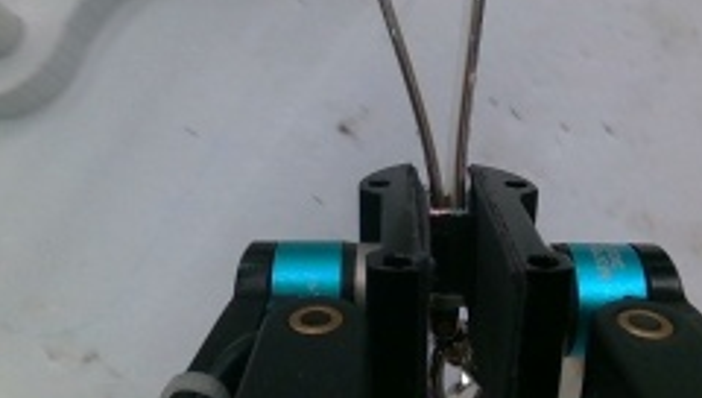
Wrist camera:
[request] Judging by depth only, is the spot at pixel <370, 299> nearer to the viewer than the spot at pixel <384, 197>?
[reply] Yes.
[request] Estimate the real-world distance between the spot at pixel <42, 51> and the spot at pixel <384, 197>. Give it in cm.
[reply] 20.0
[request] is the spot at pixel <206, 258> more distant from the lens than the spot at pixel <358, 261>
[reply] Yes.
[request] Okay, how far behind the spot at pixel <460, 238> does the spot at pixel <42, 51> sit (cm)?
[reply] 14.4
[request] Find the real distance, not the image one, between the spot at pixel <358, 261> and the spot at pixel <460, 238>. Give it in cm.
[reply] 2.6
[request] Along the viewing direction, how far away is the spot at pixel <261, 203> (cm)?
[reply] 22.3
